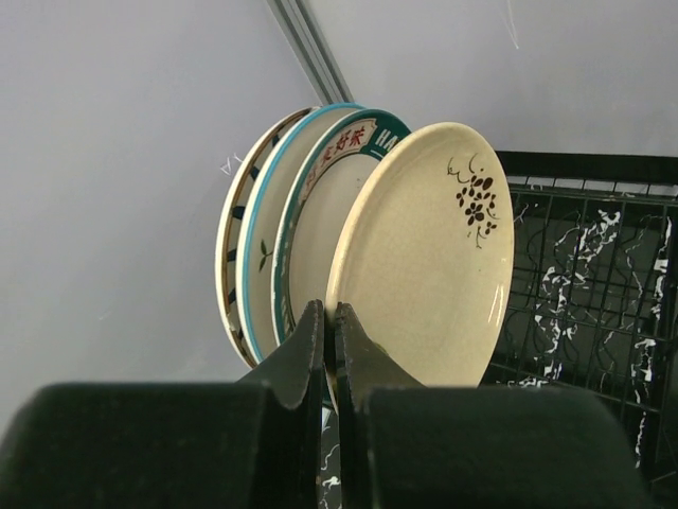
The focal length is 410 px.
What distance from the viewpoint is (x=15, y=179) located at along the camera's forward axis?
0.938ft

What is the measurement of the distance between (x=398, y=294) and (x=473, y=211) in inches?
2.40

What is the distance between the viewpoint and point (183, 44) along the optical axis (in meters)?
0.373

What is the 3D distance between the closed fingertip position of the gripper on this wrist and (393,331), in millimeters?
49

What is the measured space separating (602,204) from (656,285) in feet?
0.410

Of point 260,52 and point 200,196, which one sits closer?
point 200,196

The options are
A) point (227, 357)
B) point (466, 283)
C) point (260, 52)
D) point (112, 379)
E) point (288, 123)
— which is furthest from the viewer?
point (227, 357)

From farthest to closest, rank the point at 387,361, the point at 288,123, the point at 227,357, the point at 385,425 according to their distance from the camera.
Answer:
1. the point at 227,357
2. the point at 288,123
3. the point at 387,361
4. the point at 385,425

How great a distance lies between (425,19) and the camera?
42.9cm

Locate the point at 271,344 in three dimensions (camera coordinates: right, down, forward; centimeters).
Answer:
(-3.9, 4.8, 23.3)

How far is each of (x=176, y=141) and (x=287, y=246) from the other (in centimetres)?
22.9

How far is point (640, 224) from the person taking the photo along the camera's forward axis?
51.4 cm

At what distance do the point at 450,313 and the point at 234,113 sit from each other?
1.086ft

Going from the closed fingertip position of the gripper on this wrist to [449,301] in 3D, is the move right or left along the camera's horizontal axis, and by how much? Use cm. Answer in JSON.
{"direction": "right", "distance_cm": 5.9}

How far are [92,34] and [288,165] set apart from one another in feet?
0.717

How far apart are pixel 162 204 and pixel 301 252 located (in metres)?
0.206

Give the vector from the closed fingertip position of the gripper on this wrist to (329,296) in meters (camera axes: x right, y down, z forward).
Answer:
(-0.002, -0.007, -0.012)

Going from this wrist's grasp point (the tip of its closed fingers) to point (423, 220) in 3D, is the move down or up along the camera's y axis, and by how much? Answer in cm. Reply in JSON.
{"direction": "up", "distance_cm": 3.7}

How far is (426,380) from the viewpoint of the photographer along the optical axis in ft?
0.670

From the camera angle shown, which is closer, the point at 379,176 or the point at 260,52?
the point at 379,176

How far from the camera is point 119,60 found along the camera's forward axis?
0.328m

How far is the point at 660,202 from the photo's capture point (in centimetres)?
51.2

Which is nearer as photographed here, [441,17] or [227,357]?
[441,17]

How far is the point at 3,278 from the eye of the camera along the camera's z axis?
290mm

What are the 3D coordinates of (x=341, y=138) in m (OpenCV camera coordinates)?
(0.001, -0.071, 0.245)

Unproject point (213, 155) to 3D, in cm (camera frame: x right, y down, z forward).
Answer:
(-13.0, -10.6, 42.3)

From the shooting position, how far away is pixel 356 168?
0.281 m
